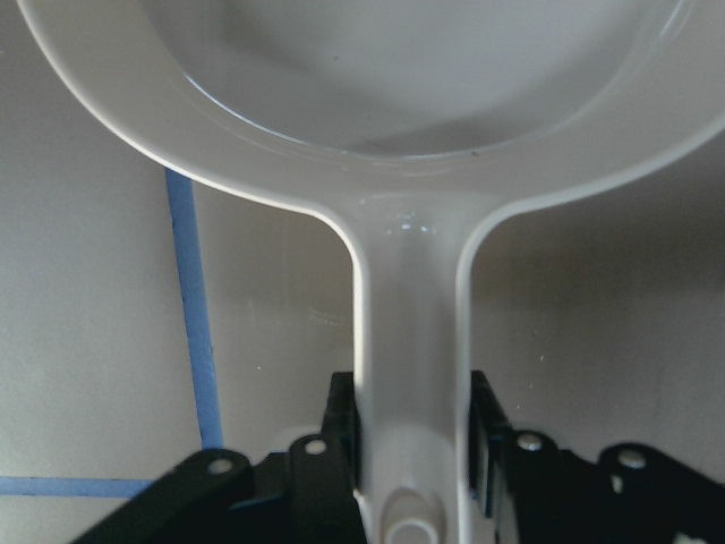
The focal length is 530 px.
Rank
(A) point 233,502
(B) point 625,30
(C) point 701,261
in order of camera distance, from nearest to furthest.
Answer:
1. (A) point 233,502
2. (B) point 625,30
3. (C) point 701,261

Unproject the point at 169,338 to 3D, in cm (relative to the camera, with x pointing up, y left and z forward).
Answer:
(-2.8, 8.3, 21.9)

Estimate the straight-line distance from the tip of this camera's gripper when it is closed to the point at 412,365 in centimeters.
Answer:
2.2

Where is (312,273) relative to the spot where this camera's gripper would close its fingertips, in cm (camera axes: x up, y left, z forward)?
(3.7, 3.5, 4.9)

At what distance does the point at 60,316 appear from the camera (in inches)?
8.61

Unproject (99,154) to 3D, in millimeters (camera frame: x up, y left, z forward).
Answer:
(44, 103, 201)

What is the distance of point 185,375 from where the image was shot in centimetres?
22.3

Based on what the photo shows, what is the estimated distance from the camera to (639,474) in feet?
0.322

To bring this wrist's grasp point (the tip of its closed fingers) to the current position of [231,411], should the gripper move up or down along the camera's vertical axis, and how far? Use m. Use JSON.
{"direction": "down", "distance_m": 0.022}

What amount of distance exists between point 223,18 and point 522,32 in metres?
0.102

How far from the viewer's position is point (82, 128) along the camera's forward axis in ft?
0.652

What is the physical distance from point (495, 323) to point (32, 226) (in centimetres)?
18.8

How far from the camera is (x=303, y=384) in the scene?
0.221 m

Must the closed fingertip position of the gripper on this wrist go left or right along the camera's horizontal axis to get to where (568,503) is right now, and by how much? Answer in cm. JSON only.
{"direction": "right", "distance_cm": 2.0}

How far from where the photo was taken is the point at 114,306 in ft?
0.710

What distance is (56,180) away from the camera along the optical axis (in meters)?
0.204

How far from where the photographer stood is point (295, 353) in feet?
0.713

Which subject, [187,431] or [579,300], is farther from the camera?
[187,431]

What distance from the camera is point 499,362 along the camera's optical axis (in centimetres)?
21.4

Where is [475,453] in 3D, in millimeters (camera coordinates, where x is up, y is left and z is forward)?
(-45, -26, 131)

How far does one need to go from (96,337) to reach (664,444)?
0.241 m

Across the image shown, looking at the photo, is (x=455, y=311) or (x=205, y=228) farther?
(x=205, y=228)

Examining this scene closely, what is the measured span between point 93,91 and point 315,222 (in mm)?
85

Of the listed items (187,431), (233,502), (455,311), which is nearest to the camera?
(233,502)

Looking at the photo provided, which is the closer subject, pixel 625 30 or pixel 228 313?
pixel 625 30

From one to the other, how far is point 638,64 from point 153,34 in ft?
0.543

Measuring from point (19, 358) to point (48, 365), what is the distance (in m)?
0.012
